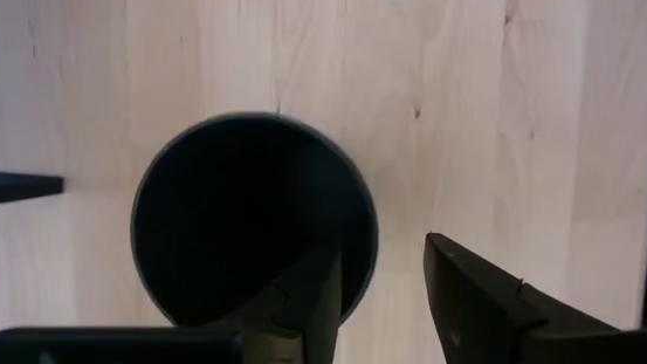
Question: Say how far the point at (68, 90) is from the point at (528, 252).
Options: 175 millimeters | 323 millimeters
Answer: 323 millimeters

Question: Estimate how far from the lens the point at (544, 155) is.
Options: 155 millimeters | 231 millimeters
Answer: 231 millimeters

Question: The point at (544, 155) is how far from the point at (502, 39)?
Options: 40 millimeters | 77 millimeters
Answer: 77 millimeters

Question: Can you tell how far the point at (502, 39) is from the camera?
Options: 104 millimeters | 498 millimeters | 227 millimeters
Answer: 227 millimeters

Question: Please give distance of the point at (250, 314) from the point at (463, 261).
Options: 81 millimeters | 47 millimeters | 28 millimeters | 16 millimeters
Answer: 47 millimeters

